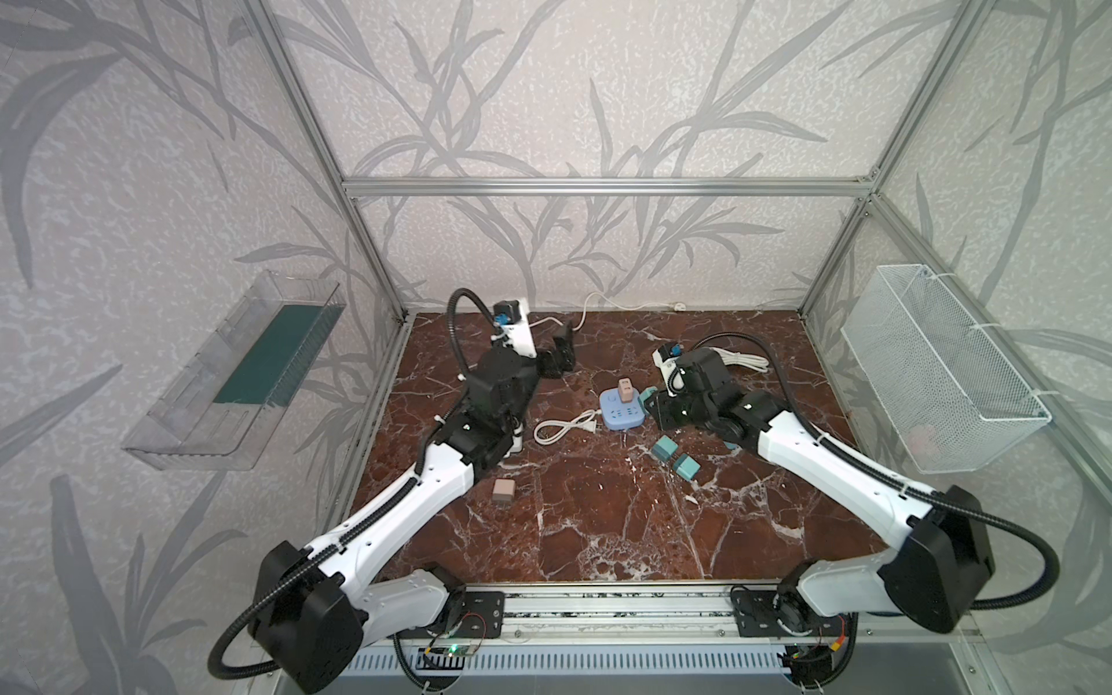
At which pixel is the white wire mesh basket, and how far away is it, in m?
(943, 408), 0.790 m
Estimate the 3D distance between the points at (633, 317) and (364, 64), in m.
0.832
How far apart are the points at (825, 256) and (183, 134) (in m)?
1.334
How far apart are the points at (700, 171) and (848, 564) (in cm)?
80.5
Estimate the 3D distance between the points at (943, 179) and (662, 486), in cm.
81.6
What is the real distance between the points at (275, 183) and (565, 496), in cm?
82.8
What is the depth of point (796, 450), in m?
0.524
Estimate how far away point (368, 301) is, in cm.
113.4
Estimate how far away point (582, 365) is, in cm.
112.9
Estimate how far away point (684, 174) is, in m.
0.977
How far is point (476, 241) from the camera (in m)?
1.111
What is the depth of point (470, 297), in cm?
56.6
